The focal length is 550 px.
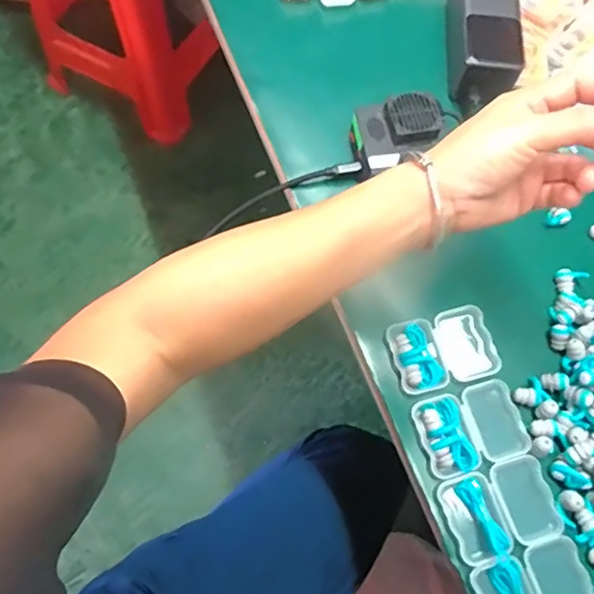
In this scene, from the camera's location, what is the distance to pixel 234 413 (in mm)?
1129

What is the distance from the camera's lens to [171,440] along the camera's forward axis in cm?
110.0

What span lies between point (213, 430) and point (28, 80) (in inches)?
41.46

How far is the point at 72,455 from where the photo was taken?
26.6 cm

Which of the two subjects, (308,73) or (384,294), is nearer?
(308,73)

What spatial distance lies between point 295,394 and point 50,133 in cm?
88.6

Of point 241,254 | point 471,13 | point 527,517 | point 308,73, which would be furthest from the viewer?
point 308,73

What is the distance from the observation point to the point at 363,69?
1.778ft

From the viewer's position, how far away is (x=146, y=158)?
4.510ft

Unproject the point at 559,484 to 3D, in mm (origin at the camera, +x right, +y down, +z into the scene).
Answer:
(187, 134, 390)

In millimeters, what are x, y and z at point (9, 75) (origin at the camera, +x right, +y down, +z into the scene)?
(-763, -588, 1458)

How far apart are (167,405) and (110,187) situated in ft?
1.821

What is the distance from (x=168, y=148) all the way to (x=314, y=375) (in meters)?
0.679

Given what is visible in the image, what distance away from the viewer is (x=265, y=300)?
0.328 meters

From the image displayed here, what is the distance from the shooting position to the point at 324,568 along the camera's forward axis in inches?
21.39

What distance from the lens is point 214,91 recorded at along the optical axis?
1305 mm

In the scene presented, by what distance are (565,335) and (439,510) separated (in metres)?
0.166

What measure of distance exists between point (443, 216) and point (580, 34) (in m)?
0.358

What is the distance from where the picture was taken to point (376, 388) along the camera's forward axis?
41.7cm

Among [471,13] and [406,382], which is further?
[471,13]

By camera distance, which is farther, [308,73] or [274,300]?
[308,73]

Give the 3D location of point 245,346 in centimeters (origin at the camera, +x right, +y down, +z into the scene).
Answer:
(-3.2, 3.1, 34.5)

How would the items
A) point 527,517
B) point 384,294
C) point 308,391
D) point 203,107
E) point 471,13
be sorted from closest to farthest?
point 527,517, point 471,13, point 384,294, point 308,391, point 203,107
